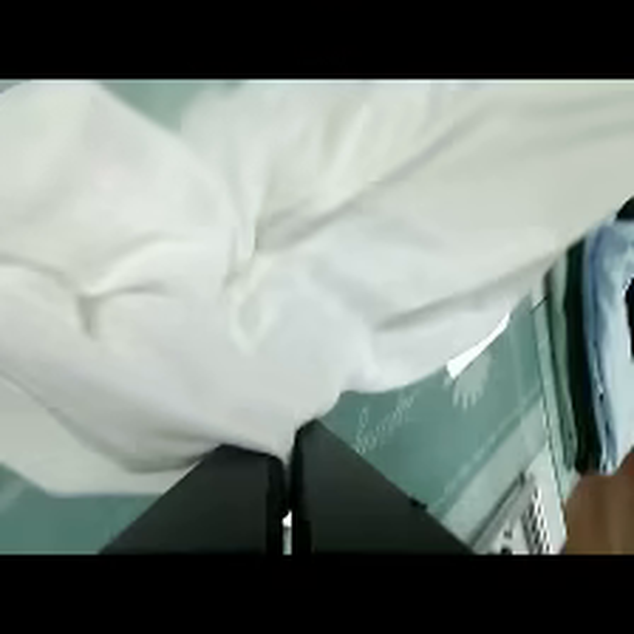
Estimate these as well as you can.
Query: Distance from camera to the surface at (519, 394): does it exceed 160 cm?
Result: No
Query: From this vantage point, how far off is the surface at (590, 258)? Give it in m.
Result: About 0.950 m
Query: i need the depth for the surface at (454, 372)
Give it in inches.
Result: About 27.1 in
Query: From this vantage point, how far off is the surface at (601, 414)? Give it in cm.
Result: About 96.6 cm
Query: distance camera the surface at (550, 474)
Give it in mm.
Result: About 893 mm
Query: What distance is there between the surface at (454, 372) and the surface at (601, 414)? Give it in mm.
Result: About 399 mm
